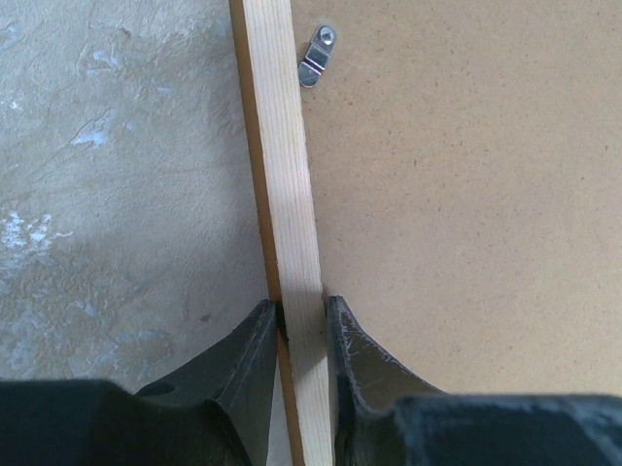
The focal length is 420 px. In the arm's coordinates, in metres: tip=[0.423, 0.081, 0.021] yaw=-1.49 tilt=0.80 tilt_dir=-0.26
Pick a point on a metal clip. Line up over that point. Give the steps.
Metal clip: pixel (315, 62)
Spot straight below the gripper: (304, 307)
Error right in the image ≈ 0.004 m
Error up in the image ≈ 0.085 m
Image right, in the arm's axes = (cos(yaw), sin(yaw)) = (cos(-1.49), sin(-1.49)) = (0.081, -0.997)
Image up, in the arm's axes = (-sin(yaw), cos(yaw)) = (0.997, 0.081)
Move = error right * image right + error up * image up = 0.004 * (0.081, -0.997) + 0.085 * (0.997, 0.081) = (0.085, 0.003) m
Target = tip + move = (0.423, 0.081) + (0.085, 0.003) = (0.508, 0.084) m
Distance to move = sqrt(0.085^2 + 0.003^2) = 0.085 m
Lined up to begin with (within 0.02 m)? 0.085 >= 0.02, so no
